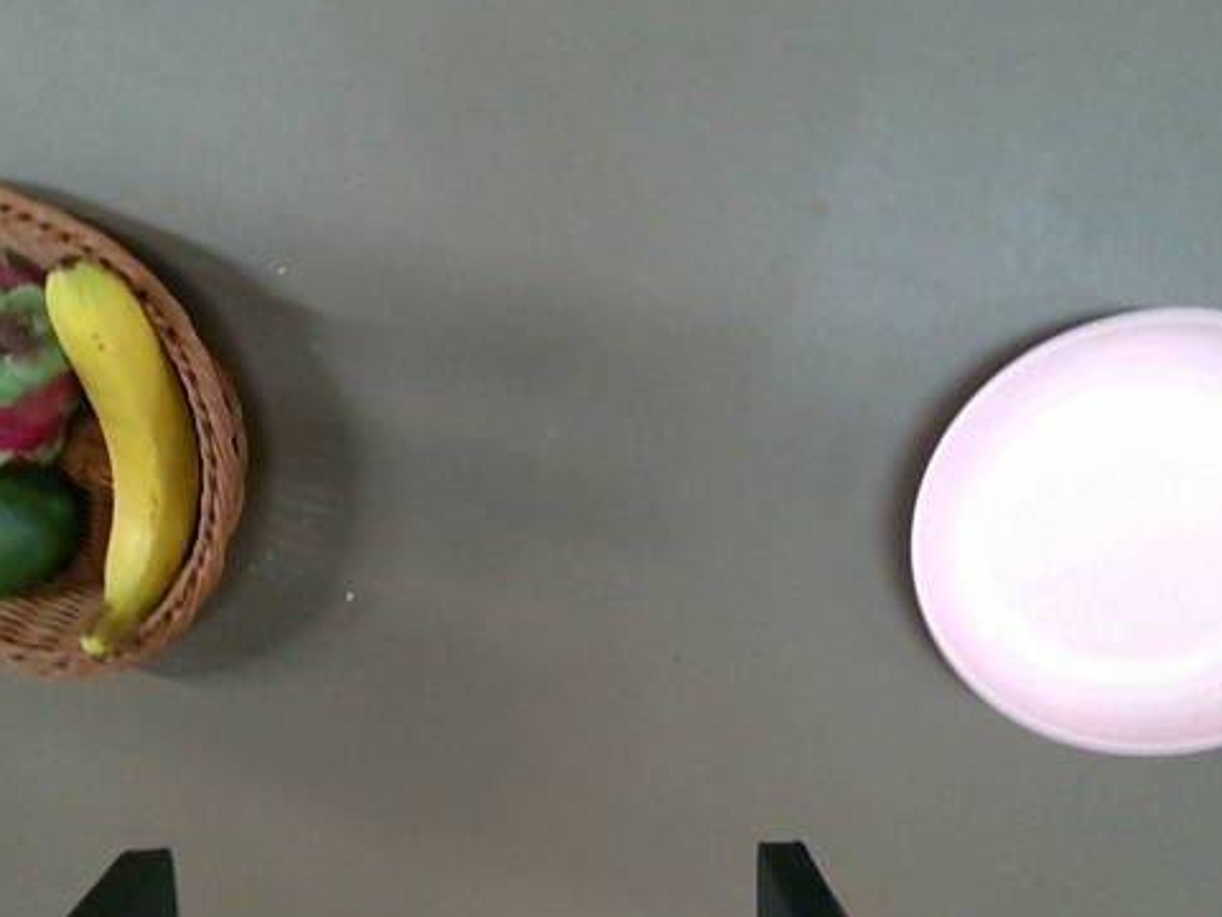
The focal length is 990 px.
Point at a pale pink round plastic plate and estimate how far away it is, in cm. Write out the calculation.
Pixel: (1129, 518)
Edge pixels: (1126, 314), (1126, 752)
Size in the image = 752 - 314 = 438 px
Real size ~ 19.8 cm
Distance from the camera = focal length * real size / size in the image = 990 * 19.8 / 438 = 44.8 cm
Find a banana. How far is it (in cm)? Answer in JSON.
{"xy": [100, 322], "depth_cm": 43.6}
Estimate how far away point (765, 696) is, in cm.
50.5
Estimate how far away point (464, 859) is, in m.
0.569
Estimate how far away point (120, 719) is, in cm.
60.7
